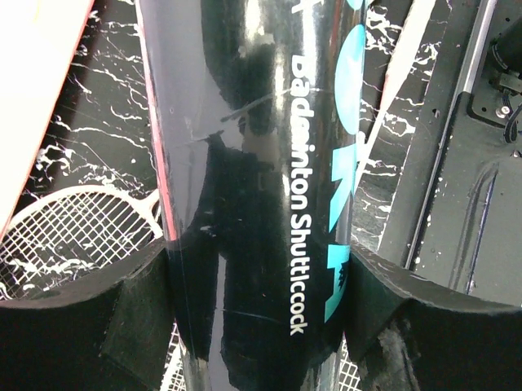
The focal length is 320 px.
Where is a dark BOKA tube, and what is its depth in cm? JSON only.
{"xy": [254, 81], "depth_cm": 7.7}
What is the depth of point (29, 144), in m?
0.328
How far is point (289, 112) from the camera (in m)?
0.081
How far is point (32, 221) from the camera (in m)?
0.332
